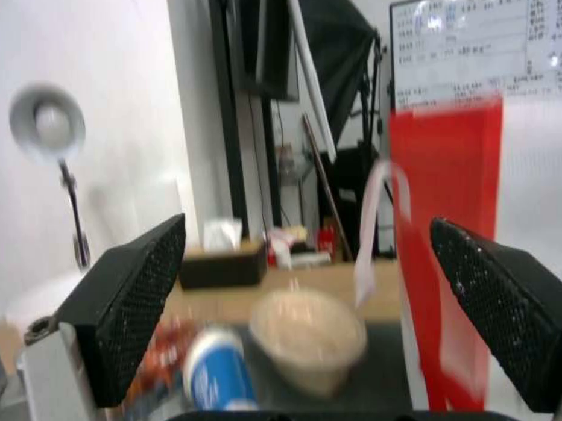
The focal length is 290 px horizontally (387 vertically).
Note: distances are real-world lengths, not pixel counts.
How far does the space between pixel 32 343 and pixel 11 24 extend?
123.2cm

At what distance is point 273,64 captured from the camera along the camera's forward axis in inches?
43.43

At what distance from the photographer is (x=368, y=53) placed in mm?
1313

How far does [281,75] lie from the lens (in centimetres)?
121.0

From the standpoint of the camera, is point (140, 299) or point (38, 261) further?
point (38, 261)

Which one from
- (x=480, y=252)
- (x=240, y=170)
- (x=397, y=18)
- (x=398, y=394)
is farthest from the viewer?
(x=397, y=18)

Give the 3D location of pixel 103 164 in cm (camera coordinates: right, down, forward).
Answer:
(-56.9, -11.0, 92.8)

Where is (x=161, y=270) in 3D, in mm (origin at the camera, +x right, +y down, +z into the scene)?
(-43, 16, 103)

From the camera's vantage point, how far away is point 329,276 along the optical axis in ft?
2.544

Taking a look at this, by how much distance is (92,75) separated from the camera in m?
0.877

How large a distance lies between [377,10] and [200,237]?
207.9 cm

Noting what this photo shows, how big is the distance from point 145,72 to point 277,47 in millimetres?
526

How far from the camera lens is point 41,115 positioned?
59.8 cm

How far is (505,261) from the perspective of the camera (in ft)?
0.276

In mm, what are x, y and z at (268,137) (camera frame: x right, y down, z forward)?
(-59, -260, 1375)

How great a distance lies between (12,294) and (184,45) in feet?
3.275

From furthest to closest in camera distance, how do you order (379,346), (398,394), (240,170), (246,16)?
1. (240,170)
2. (246,16)
3. (379,346)
4. (398,394)

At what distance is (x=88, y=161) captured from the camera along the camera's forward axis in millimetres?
936

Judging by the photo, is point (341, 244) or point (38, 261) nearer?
point (38, 261)

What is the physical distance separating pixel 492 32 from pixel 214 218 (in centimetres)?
224.4

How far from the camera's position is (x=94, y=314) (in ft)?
0.241

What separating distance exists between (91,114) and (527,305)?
1.082 metres

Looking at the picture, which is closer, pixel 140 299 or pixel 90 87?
pixel 140 299
